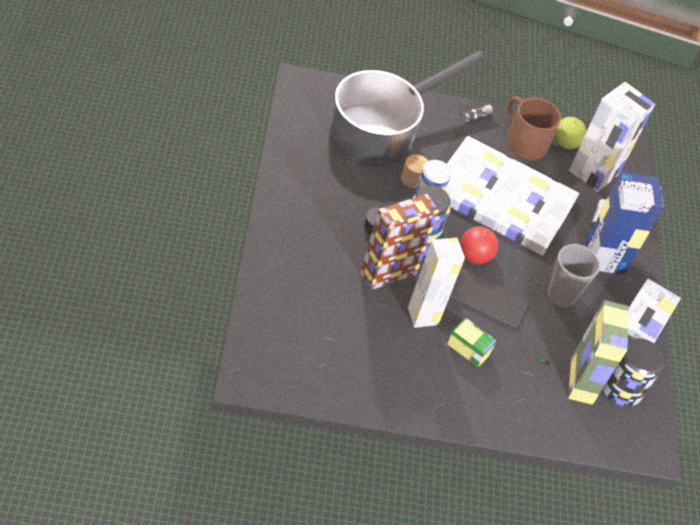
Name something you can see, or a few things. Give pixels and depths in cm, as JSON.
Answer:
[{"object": "book", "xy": [507, 195], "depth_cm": 223.3}, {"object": "cylinder", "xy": [413, 170], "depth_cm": 220.3}]

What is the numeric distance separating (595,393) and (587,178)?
0.518m

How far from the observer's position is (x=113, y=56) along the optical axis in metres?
3.351

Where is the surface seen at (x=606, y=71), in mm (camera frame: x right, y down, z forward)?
(807, -601, 3673)

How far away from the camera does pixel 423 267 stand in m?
1.957

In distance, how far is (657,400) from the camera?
2025 mm

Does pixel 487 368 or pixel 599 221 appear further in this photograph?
pixel 599 221

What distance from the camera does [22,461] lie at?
2.543 m

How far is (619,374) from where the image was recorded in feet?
6.413

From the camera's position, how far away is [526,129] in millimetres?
2280

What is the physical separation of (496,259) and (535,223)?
112mm

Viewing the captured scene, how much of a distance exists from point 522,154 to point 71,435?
116.8 cm

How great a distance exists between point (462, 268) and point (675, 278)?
4.148 feet

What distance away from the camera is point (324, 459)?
2.668 m

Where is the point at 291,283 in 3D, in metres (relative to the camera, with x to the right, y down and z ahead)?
(-0.102, 0.038, 2.048)

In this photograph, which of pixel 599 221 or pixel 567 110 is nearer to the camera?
pixel 599 221

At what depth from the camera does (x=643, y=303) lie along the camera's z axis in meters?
2.055

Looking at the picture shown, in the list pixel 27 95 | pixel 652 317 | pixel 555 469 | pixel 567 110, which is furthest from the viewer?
pixel 567 110
